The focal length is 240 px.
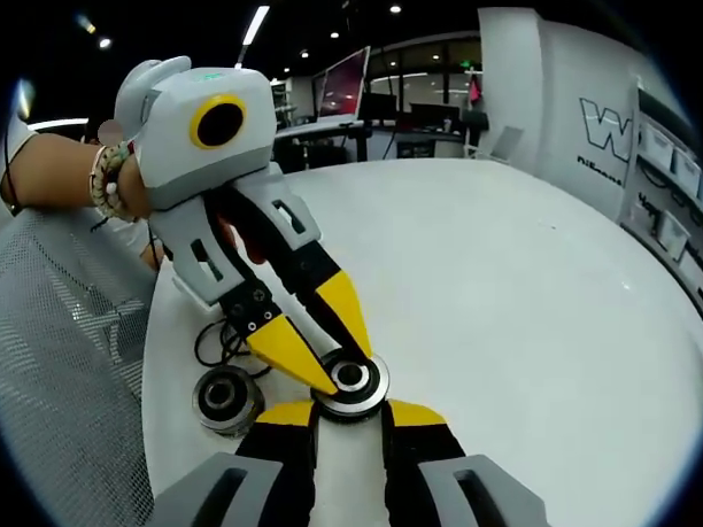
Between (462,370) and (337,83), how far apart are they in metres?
0.83

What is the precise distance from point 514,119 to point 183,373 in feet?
8.24

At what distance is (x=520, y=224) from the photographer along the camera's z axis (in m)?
0.33

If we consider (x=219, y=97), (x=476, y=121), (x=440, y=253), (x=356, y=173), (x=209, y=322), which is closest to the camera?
(x=219, y=97)

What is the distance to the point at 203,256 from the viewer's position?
107mm

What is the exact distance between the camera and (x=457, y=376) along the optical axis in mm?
133

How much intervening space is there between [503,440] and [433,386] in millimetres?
60

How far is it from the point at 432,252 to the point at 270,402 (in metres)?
0.21

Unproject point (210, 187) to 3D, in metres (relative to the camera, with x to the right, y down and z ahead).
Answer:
(-0.076, -0.043, 0.112)

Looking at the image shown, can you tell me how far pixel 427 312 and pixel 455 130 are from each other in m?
2.54

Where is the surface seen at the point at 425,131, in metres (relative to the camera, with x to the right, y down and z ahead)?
(0.665, -1.209, 1.899)

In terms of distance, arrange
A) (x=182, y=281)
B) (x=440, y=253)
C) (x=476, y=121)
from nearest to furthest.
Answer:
(x=182, y=281) → (x=440, y=253) → (x=476, y=121)

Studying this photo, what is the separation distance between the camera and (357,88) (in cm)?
53.0

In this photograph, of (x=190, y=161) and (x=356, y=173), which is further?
(x=356, y=173)

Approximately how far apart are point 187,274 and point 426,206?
347 millimetres

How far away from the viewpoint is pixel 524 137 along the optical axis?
1.45 m

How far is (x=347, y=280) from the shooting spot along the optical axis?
129mm

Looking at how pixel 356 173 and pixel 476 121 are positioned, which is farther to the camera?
pixel 476 121

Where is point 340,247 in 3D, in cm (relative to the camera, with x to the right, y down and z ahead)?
(-1.2, -1.7, 26.0)

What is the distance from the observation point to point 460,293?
0.20 m

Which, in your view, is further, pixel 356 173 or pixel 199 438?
pixel 356 173

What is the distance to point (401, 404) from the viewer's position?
0.09 meters

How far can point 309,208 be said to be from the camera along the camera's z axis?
0.35 m
